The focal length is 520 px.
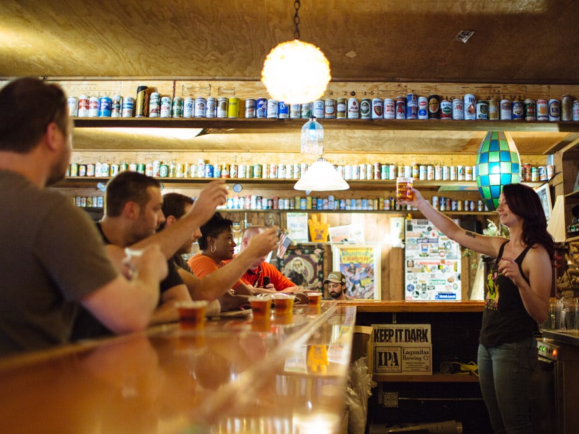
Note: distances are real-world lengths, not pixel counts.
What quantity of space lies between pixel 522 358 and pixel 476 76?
305 centimetres

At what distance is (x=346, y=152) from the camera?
7.41 m

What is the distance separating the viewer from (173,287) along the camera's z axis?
6.86 feet

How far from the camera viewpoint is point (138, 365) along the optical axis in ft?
3.45

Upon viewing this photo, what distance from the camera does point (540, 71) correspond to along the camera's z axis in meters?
4.79

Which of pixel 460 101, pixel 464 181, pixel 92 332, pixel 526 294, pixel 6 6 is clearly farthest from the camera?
pixel 464 181

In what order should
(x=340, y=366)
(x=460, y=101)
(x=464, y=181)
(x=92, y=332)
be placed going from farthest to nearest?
(x=464, y=181) > (x=460, y=101) > (x=92, y=332) > (x=340, y=366)

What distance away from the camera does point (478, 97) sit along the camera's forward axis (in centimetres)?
490

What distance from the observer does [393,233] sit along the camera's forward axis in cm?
772

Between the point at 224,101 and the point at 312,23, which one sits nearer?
the point at 312,23

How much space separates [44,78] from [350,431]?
4444 mm

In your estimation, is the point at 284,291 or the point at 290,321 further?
the point at 284,291

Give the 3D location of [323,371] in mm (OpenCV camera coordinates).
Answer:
(77, 346, 1170)

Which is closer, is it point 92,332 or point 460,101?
point 92,332

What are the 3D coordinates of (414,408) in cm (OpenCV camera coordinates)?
(100, 154, 420)

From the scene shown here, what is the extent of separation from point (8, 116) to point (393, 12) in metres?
3.12

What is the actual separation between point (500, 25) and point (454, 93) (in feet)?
3.21

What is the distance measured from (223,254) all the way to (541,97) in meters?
3.40

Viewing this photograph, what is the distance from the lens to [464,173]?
681cm

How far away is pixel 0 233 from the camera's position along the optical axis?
123cm

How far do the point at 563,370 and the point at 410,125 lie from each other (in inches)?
93.9

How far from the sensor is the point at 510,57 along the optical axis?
14.8 ft

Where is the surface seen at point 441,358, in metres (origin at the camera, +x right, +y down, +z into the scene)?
(1.26, 1.17, 4.34)
